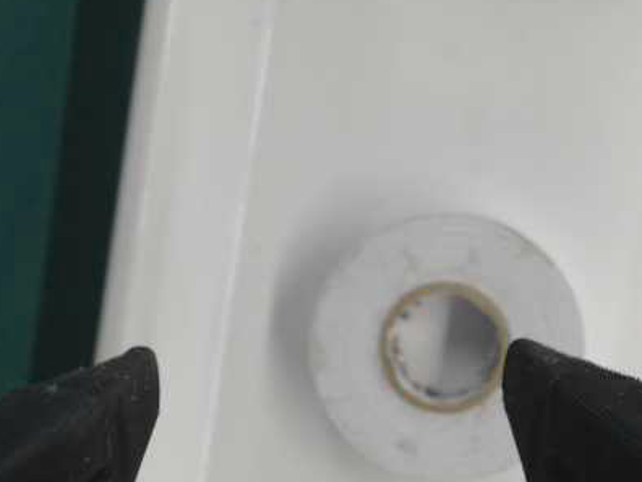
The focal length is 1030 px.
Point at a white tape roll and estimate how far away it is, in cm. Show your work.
Location: (417, 315)
Opposite edges: (369, 458), (506, 228)
Span in pixels = sqrt((506 - 369)^2 + (458 - 228)^2) = 268 px
True span ≈ 7.4 cm
Depth = focal length * true span / span in pixels = 1030 * 7.4 / 268 = 28.4 cm
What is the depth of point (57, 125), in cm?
31.8
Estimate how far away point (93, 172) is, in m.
0.318
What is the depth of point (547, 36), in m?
0.299
